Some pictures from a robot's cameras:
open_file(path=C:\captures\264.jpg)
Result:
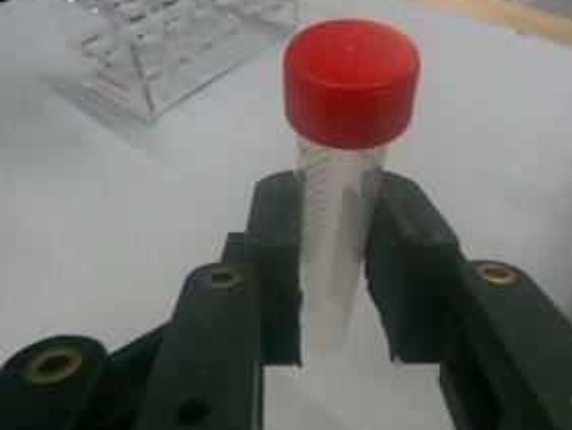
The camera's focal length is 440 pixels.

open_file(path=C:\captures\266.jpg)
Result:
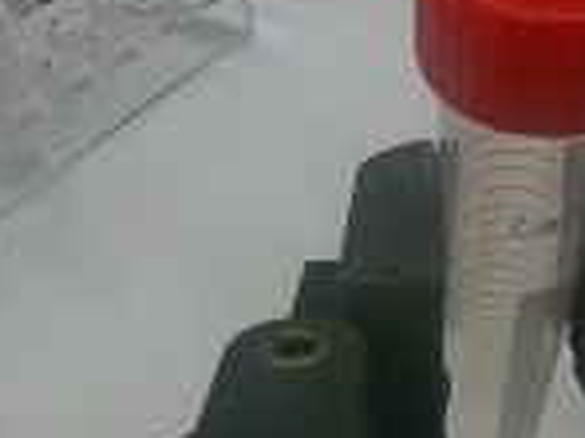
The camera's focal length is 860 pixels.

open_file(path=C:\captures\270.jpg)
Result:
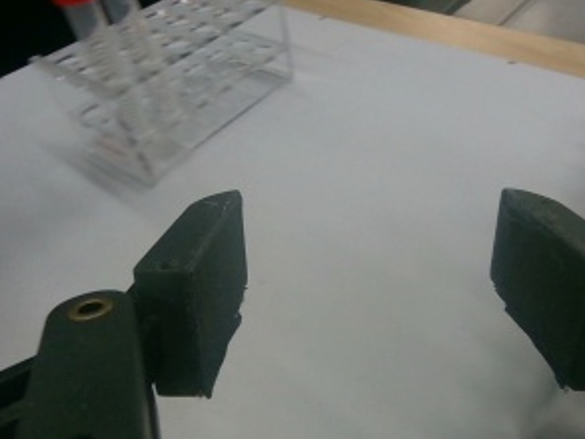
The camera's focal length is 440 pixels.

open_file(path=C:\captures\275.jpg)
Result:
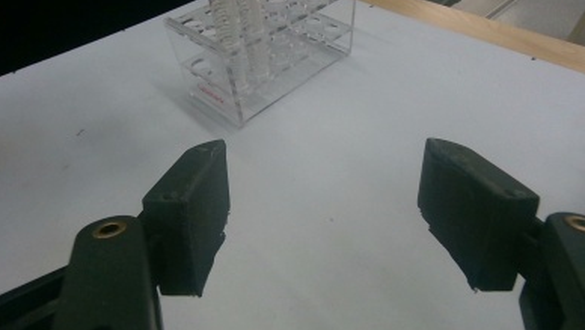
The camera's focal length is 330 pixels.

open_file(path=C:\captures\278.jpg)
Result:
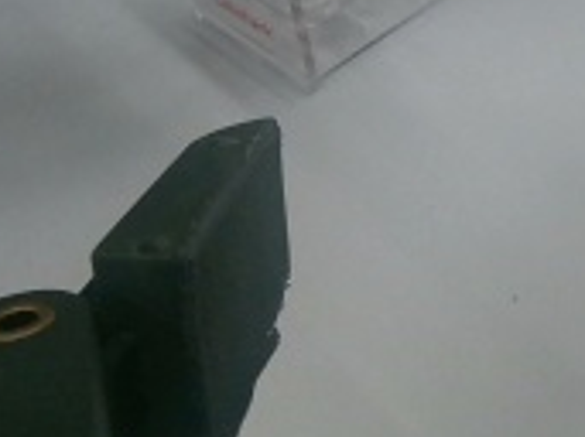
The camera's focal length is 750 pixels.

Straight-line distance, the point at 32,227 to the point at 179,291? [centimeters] about 20.7cm
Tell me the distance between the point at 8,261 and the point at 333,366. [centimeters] about 11.5cm
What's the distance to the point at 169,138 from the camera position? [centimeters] about 28.3cm
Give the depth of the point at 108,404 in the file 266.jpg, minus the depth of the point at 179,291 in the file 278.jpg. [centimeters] 19.6cm
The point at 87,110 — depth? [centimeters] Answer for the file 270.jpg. about 29.2cm
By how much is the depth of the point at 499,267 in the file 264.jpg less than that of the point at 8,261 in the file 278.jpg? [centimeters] 18.7cm
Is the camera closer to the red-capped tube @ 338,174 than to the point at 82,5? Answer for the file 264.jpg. yes
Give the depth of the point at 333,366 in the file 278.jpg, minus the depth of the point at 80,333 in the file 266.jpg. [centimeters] -8.1cm
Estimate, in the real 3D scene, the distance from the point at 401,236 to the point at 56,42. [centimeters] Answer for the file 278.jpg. about 18.0cm
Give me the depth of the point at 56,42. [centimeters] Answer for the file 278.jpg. about 33.1cm
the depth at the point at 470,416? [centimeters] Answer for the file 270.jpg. about 17.5cm
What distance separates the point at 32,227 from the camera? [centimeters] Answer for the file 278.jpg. about 26.9cm
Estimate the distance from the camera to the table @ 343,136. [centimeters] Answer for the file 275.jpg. about 26.9cm
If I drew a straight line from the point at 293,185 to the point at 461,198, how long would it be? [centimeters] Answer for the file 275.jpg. about 16.4cm
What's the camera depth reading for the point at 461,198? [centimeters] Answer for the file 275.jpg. about 8.2cm
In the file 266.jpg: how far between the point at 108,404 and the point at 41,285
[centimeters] about 6.1cm
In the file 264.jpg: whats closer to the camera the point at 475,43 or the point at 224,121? the point at 224,121
